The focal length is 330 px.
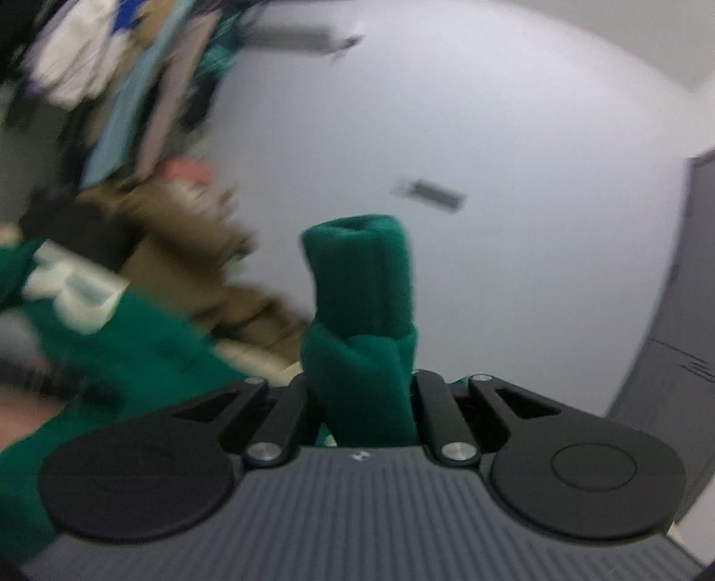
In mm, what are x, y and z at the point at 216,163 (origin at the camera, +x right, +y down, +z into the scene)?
(-985, -778, 1966)

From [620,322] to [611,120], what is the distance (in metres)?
1.00

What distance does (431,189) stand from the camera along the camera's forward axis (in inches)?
60.51

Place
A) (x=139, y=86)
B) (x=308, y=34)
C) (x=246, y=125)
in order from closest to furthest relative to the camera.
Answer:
(x=139, y=86) < (x=308, y=34) < (x=246, y=125)

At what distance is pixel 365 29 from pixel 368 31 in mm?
31

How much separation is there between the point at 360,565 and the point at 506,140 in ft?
5.51

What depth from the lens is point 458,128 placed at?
4.815 feet

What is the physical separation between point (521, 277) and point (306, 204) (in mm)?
1164

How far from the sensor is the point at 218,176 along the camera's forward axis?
196.4 centimetres

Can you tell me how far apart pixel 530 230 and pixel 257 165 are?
61.43 inches

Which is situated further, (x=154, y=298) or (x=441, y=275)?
(x=441, y=275)

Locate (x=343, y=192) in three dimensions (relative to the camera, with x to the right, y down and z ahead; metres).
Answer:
(-0.110, -0.456, 1.688)

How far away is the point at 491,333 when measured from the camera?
1.47 metres

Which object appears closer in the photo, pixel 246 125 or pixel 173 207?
pixel 173 207

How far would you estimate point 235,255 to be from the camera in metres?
0.55

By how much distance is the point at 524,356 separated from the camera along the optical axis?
4.653 ft

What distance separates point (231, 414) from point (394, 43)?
2.00 m

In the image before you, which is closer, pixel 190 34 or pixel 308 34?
pixel 190 34

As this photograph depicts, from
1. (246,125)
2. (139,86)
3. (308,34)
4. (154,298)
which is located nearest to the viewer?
(154,298)

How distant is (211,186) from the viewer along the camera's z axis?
1.95m

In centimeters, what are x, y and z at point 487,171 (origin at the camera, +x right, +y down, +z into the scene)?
(58.2, -51.3, 144.2)

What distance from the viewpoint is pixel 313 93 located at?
170.4 cm

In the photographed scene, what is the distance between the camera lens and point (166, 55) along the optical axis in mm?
1191
